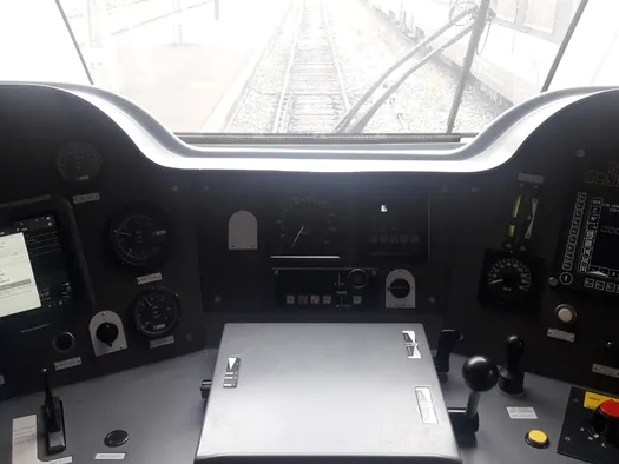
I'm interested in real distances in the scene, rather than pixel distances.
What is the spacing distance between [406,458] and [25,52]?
1875mm

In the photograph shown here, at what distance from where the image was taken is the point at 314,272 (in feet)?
5.57

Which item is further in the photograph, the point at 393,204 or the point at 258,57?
the point at 258,57

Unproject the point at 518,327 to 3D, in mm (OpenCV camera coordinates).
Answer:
(592, 272, 1626)

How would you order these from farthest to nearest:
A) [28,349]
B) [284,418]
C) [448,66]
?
[448,66], [28,349], [284,418]

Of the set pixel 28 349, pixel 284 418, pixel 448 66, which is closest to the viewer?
pixel 284 418

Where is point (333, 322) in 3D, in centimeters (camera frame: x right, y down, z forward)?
(7, 27, 174)

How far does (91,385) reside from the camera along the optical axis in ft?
5.28

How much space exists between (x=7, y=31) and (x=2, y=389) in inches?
48.8

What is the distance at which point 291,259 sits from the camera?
1692 millimetres

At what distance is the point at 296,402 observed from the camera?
125 centimetres

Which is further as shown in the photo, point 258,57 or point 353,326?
point 258,57

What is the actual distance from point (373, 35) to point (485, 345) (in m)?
1.09

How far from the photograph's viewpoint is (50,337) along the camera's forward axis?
1.55 meters

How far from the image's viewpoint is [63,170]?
1498 millimetres

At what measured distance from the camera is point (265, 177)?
1.55 m

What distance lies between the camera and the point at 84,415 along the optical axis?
150cm

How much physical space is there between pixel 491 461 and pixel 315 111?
3.93ft

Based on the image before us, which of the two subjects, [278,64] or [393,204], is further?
[278,64]

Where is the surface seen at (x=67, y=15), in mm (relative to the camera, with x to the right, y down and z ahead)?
(-845, -756, 1993)

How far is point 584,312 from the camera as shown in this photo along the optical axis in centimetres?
154

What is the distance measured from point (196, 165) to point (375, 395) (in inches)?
30.8

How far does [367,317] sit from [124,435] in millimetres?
749
